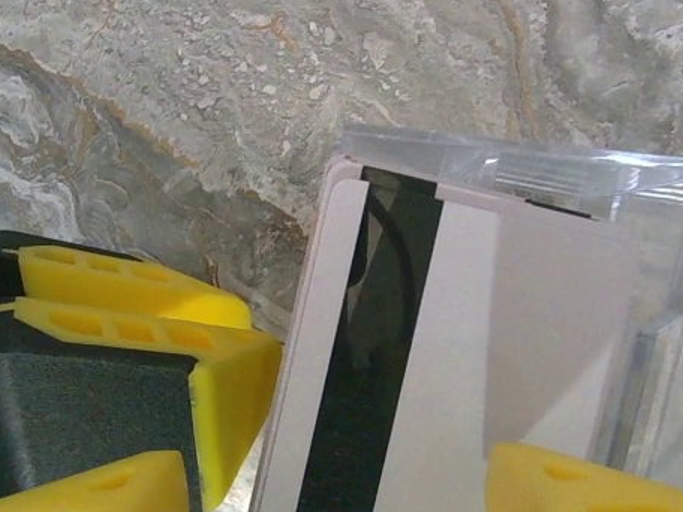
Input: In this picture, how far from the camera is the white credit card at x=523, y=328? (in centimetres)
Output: 9.1
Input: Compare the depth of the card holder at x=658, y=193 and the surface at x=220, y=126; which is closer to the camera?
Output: card holder at x=658, y=193
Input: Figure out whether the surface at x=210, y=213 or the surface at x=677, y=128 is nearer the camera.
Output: surface at x=677, y=128
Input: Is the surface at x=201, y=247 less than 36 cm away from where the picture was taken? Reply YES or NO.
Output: YES
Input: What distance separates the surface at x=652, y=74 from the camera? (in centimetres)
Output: 14.4
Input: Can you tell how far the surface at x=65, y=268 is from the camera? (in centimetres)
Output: 14.5
